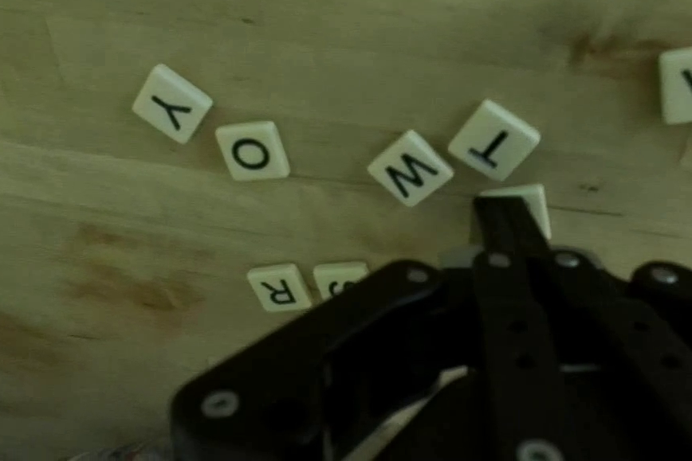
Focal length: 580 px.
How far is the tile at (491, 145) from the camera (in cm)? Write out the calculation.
True size ≈ 1.9 cm
Edges: (474, 169), (515, 114)
Size in pixels = √((515 - 474)² + (169 - 114)²) = 69 px
Depth = focal length × true size / size in pixels = 580 × 1.9 / 69 = 16.0 cm
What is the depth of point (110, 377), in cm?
26.1
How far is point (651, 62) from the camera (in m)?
0.145
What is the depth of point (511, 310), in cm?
10.1
